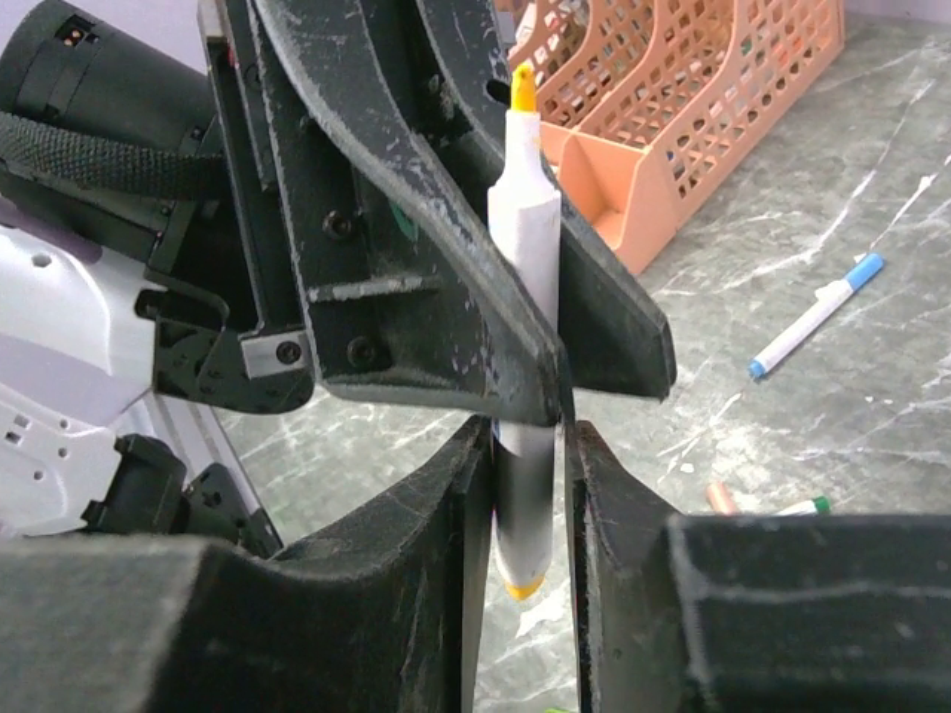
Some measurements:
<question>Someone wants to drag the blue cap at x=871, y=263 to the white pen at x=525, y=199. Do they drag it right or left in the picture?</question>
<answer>left</answer>
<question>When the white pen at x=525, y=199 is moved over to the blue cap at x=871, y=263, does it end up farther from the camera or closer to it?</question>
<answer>farther</answer>
